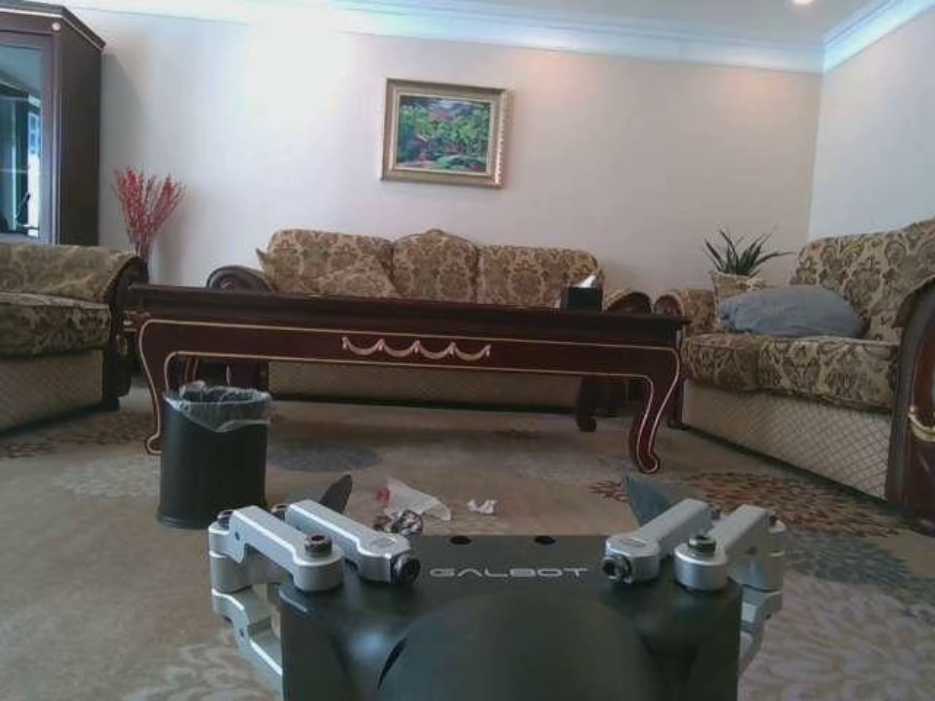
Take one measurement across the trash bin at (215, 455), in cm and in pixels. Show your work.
True span: about 20.1 cm
Endpoints: (163, 453), (265, 458)
Span in the image = sqrt((265 - 163)^2 + (458 - 453)^2) = 102 px
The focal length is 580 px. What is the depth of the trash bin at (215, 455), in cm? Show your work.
Depth = focal length * true span / span in the image = 580 * 20.1 / 102 = 114.3 cm
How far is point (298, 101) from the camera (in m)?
3.69
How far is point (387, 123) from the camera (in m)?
3.73
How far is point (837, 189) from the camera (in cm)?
373.0
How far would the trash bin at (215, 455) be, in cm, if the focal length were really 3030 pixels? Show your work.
Depth = focal length * true span / span in the image = 3030 * 20.1 / 102 = 597.1 cm
